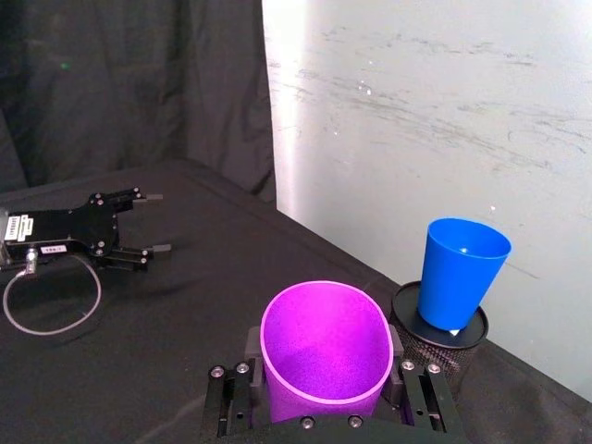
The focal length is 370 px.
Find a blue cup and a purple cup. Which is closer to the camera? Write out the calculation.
Blue cup: at (465, 256), depth ≈ 26.4 cm
Purple cup: at (326, 333), depth ≈ 17.1 cm
Depths: 17.1 < 26.4
Closer to the camera: purple cup
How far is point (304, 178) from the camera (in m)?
1.04
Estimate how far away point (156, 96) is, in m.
0.80
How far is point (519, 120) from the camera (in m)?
0.57
